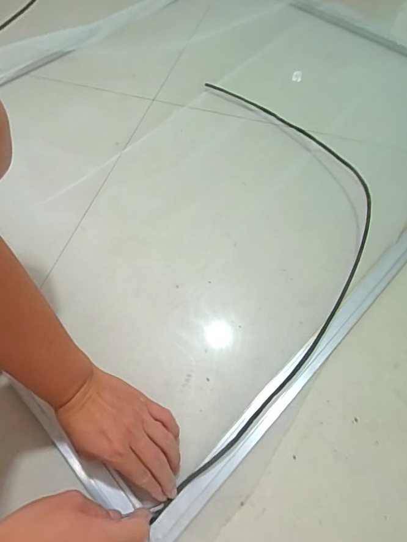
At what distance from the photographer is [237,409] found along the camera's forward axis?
403 mm

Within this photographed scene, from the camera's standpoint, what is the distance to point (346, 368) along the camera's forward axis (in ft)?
1.391

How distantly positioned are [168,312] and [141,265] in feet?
0.273

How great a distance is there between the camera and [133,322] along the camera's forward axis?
1.477 ft

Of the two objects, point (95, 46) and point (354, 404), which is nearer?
point (354, 404)

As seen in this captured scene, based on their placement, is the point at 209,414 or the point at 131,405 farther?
the point at 209,414

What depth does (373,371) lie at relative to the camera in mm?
423

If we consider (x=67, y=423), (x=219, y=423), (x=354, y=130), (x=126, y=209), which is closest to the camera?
(x=67, y=423)

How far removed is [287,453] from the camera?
1.261 ft

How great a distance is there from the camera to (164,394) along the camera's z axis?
1.355ft

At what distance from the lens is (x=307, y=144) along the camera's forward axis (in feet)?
1.925

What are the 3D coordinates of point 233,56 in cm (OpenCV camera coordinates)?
(6.2, -43.7, 69.8)

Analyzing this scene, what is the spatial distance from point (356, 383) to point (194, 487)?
0.223 m

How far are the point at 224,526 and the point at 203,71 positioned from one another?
0.725 metres

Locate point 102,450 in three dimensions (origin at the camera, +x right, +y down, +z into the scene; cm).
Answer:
(-9.1, 16.3, 31.0)

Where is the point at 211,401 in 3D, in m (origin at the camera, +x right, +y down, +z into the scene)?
(0.010, 0.156, 0.409)

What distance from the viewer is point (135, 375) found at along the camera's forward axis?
0.421m

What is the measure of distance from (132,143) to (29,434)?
1.558 feet

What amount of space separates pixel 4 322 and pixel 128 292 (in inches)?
8.53

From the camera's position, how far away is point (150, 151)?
61.0 centimetres

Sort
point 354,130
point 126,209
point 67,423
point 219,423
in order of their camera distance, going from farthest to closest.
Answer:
point 354,130, point 126,209, point 219,423, point 67,423

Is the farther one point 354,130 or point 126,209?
point 354,130

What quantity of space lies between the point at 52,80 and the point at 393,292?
76.9 cm
